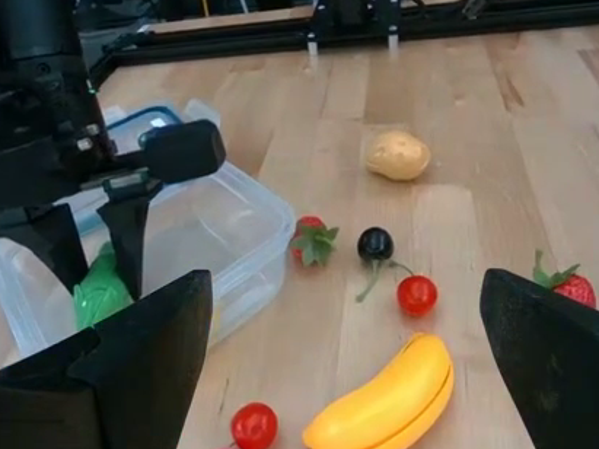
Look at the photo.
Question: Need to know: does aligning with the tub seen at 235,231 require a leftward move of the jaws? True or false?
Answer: true

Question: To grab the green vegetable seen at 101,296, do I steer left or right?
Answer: left

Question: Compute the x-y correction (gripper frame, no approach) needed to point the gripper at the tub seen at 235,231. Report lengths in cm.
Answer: Move the gripper 5.9 centimetres left and 9.0 centimetres down.

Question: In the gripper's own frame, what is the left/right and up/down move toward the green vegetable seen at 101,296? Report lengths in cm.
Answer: Shift 12.8 centimetres left and 8.9 centimetres down.

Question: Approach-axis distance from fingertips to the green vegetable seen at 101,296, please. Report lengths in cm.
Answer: 15.4 centimetres more.

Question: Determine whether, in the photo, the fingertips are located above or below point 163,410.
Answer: In the photo, the fingertips are above point 163,410.

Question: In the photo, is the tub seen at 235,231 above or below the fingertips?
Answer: In the photo, the tub seen at 235,231 is above the fingertips.

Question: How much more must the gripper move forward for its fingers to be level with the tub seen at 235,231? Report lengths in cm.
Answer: Roughly 26.2 centimetres ahead of the tips.

